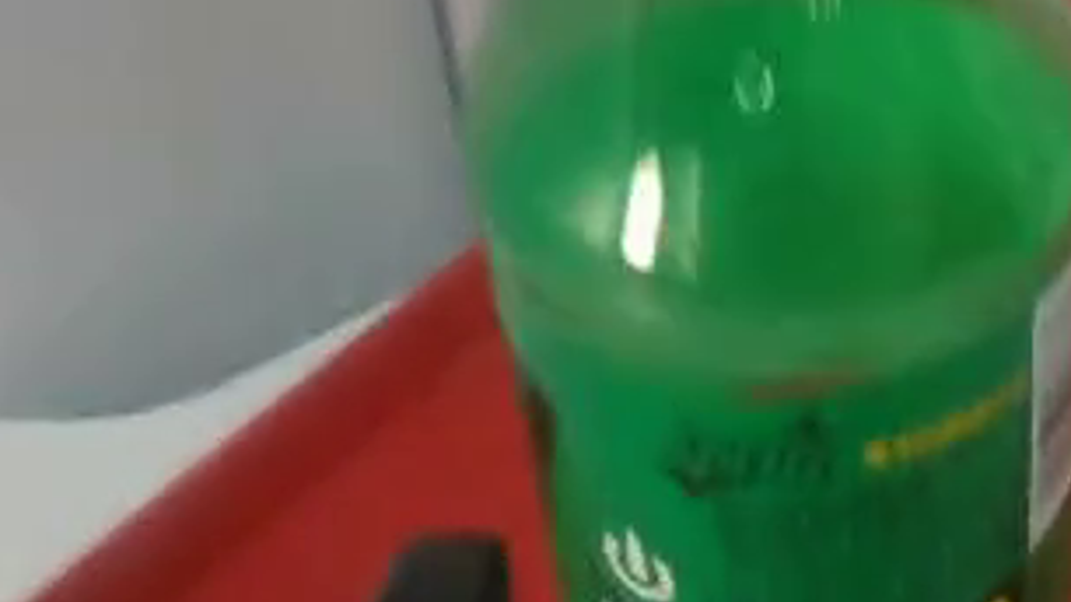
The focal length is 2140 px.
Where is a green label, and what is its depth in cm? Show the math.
Pixel: (792, 558)
Endpoints: (563, 562), (1028, 559)
Size in the image = √((1028 - 563)² + (562 - 559)²) = 465 px
Real size ≈ 4.8 cm
Depth = focal length × real size / size in the image = 2140 × 4.8 / 465 = 22.1 cm
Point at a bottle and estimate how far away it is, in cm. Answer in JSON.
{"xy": [785, 103], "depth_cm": 18.6}
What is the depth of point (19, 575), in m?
0.401
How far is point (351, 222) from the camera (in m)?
0.475
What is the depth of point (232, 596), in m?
0.383
